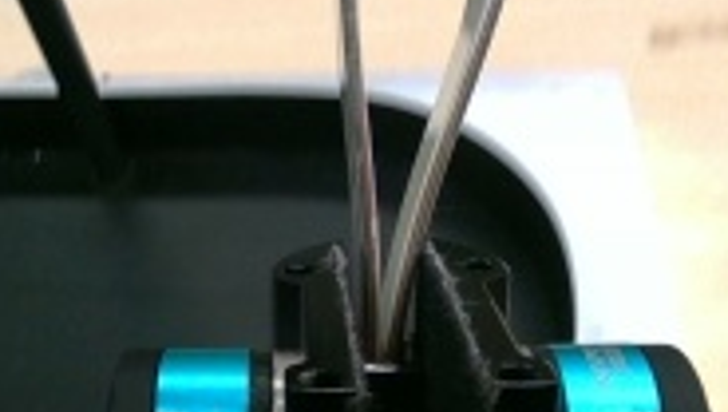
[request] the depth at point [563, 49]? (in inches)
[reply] Approximately 14.9 in
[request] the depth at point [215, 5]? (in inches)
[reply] Approximately 15.7 in
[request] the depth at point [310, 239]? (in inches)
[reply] Approximately 11.2 in
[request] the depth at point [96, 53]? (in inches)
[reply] Approximately 15.0 in
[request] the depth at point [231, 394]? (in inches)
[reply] Approximately 3.2 in
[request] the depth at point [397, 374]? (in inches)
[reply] Approximately 4.2 in
